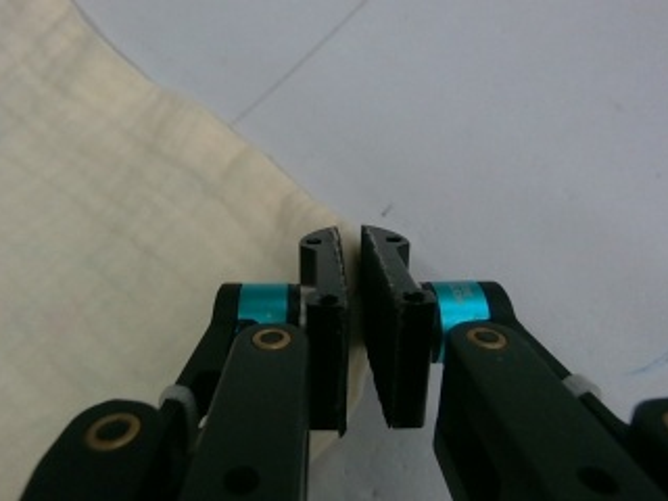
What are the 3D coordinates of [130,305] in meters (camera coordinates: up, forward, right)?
(-0.015, 0.118, -0.054)

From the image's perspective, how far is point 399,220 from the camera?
0.125 m

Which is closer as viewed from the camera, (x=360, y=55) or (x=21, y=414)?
(x=21, y=414)

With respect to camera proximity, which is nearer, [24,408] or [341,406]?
[341,406]

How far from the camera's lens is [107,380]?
0.111 m

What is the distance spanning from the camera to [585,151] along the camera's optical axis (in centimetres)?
13.2

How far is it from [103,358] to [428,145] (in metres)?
0.107

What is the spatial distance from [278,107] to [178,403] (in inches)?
4.04

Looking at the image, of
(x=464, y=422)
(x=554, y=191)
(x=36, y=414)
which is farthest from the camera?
(x=554, y=191)

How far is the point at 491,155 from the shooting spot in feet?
0.434

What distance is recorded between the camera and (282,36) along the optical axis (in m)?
0.151

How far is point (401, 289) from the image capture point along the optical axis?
8.0cm

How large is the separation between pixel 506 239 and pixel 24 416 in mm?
131

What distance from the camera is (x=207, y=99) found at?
142 mm

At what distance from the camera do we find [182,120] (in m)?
0.140

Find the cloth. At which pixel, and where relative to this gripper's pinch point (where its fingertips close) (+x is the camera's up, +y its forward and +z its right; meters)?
(17,259), offset (0.004, 0.010, -0.091)

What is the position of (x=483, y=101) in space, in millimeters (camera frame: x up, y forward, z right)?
(45, 139, 45)

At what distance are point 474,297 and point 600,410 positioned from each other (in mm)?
26
